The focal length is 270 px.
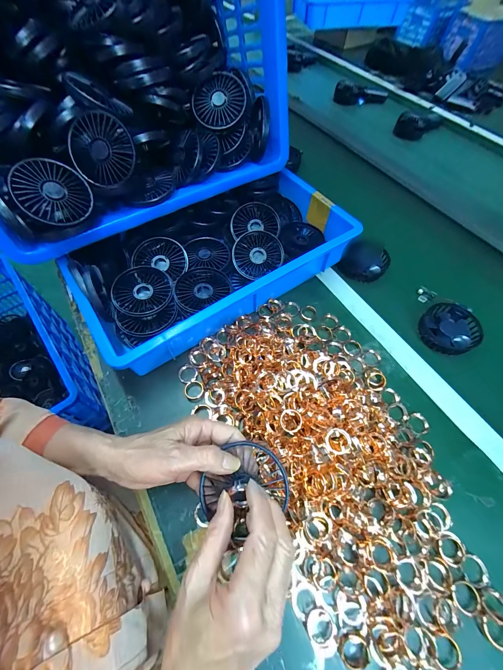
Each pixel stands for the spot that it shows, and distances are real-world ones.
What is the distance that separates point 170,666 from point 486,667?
30.4 cm

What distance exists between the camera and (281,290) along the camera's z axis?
45.6 cm

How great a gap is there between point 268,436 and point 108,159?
1.409 ft

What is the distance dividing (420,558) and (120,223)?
0.565 meters

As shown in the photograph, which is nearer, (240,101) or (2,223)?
(2,223)

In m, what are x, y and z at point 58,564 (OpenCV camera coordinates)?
(-0.137, 0.163, 0.193)

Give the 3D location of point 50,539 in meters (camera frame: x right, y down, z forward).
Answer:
(-0.146, 0.149, 0.198)

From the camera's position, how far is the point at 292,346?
0.402 m

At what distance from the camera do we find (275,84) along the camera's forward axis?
415 millimetres

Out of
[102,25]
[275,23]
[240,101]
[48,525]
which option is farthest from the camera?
[240,101]

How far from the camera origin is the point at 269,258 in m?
0.477

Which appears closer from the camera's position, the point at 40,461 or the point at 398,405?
the point at 40,461

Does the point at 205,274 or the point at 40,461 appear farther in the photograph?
the point at 205,274

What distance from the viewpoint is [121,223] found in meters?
0.402

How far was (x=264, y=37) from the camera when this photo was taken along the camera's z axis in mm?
403

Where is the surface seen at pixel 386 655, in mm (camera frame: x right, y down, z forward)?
(127, 301, 256)

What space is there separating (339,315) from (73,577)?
0.432m

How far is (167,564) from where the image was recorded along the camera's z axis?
0.965ft

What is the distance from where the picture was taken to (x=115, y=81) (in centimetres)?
38.4

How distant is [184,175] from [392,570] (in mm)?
585

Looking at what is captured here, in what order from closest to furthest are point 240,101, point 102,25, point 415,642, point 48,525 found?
point 48,525, point 415,642, point 102,25, point 240,101

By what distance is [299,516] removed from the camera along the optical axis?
304 millimetres

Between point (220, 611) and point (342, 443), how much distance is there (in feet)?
0.649
